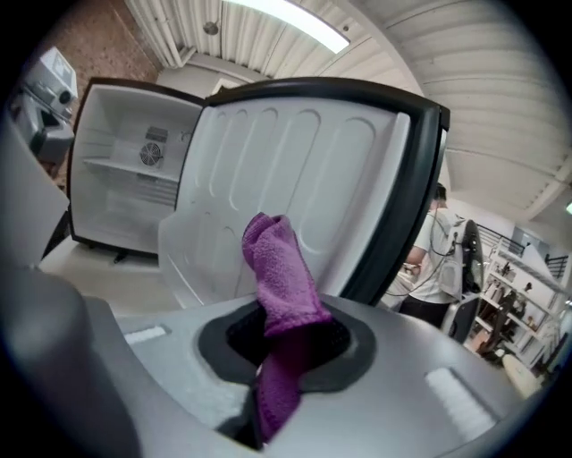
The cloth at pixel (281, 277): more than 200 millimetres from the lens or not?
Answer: No
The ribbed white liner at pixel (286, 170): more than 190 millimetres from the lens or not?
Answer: No
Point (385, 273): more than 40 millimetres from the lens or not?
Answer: Yes
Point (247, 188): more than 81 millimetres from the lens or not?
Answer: Yes
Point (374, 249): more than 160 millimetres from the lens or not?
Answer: No
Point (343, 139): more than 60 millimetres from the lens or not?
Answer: Yes
